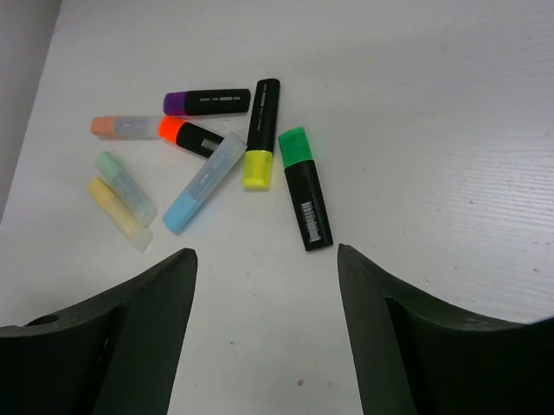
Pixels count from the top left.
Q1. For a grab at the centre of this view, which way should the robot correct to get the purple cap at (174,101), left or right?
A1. left

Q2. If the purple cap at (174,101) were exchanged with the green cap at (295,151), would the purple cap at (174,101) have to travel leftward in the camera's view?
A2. no

